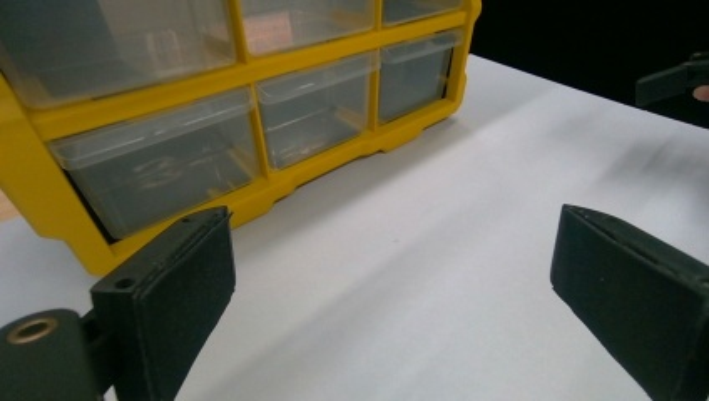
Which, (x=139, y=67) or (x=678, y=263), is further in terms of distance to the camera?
(x=139, y=67)

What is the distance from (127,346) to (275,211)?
248 millimetres

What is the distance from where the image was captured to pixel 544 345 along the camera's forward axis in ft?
0.722

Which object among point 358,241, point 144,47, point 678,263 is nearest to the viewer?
point 678,263

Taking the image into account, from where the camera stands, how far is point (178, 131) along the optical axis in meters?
0.220

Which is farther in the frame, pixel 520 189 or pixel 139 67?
pixel 520 189

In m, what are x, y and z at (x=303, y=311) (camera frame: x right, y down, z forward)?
(-0.033, 0.072, 0.234)

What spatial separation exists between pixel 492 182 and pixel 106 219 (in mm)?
311

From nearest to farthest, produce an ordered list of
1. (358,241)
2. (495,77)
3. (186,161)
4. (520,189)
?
(186,161), (358,241), (520,189), (495,77)

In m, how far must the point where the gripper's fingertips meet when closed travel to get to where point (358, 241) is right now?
0.170

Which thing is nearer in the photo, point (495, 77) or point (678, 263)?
point (678, 263)

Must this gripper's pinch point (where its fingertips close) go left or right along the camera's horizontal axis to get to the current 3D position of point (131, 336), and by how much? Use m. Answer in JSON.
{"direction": "left", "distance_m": 0.046}

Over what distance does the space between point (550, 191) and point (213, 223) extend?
1.083 feet

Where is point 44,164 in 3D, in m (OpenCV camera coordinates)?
(-0.158, -0.018, 0.182)

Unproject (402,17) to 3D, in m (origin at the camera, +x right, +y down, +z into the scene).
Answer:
(0.040, -0.158, 0.311)

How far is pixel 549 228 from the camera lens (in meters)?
0.298

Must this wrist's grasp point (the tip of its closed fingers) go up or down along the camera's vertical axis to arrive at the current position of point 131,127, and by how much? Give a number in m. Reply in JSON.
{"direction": "up", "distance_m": 0.049}

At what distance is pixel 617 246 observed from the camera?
0.243ft

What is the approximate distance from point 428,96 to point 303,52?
0.186 m

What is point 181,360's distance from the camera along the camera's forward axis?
70mm

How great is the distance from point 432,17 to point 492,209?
18.5 cm

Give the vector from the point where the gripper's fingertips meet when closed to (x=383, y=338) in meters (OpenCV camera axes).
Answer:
(0.008, 0.077, 0.108)

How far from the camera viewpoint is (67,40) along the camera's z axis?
175 millimetres

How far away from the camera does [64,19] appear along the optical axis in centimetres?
17.0

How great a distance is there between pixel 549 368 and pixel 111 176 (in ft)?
0.935

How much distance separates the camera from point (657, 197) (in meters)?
0.331

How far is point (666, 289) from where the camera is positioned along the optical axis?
0.210ft
